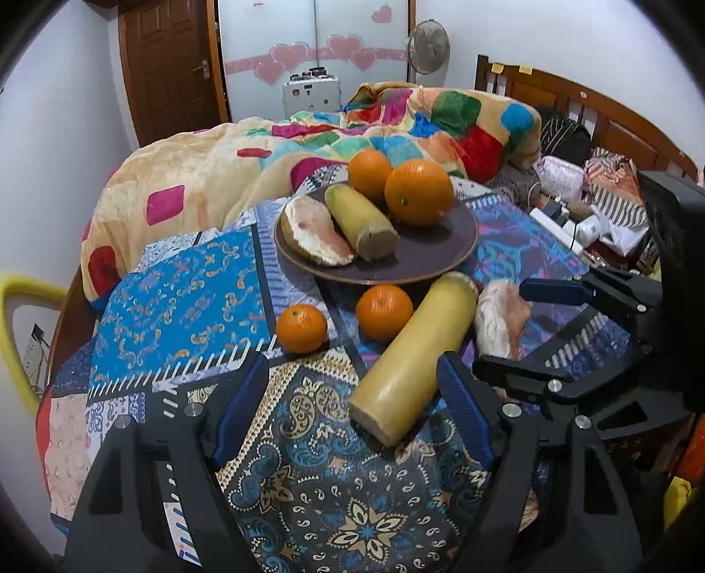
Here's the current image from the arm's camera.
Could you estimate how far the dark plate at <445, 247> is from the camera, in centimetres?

23.0 centimetres

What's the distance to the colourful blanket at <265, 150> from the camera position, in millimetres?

574 millimetres

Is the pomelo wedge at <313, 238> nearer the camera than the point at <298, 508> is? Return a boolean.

false

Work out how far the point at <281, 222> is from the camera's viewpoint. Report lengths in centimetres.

24.6 centimetres

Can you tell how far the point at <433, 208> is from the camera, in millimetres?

227 millimetres

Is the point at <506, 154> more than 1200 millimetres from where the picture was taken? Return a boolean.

false

